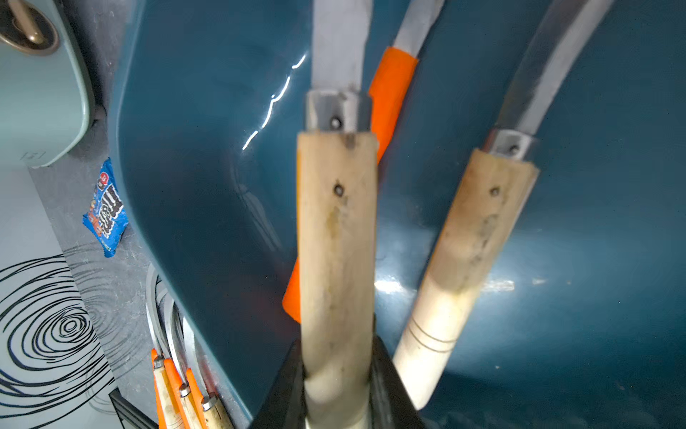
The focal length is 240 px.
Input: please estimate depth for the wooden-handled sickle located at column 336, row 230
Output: ~5.7 cm
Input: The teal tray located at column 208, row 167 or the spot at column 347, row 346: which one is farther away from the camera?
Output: the teal tray located at column 208, row 167
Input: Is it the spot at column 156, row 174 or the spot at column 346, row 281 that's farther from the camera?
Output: the spot at column 156, row 174
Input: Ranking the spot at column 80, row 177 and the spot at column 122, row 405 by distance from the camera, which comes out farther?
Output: the spot at column 122, row 405
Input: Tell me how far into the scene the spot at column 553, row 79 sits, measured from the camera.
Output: ~7.8 cm
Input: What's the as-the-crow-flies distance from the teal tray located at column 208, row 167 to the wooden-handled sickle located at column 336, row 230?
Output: ~12.4 cm
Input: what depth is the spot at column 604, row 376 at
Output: ~10.4 cm
